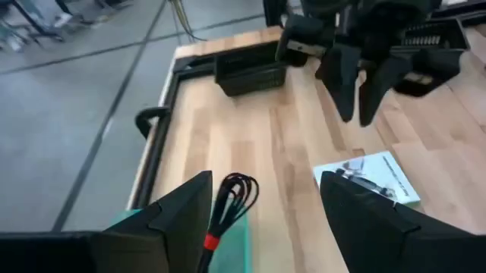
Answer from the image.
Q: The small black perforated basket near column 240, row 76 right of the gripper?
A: Nope.
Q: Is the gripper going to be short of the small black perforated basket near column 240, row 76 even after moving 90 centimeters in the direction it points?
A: Nope.
